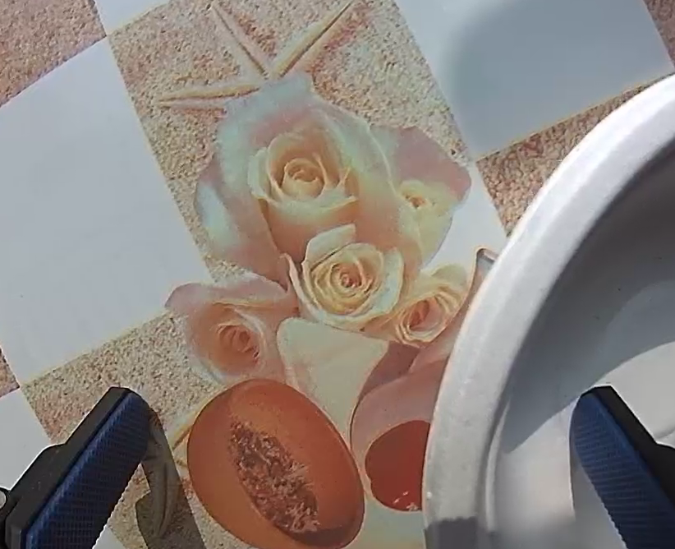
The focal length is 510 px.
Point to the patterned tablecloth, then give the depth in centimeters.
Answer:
(43, 198), 10.8 centimeters

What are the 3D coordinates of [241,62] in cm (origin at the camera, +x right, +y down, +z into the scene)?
(-2.2, -4.7, 10.5)

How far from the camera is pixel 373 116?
0.348ft

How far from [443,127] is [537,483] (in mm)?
86

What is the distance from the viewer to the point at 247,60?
105 millimetres

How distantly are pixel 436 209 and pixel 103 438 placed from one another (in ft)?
0.28

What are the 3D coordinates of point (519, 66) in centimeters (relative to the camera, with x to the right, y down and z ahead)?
(4.2, -4.7, 10.4)

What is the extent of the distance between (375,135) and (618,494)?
91 mm

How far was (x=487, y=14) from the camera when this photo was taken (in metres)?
0.10

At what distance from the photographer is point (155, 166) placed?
0.354 feet

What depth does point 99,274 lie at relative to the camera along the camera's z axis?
0.365 feet

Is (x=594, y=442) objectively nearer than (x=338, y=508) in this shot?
Yes

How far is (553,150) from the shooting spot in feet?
0.35

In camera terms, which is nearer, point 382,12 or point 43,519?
point 43,519

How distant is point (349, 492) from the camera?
12.0 centimetres

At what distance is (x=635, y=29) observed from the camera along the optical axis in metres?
0.10

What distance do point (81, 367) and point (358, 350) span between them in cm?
6.9

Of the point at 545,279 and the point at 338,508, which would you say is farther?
the point at 338,508
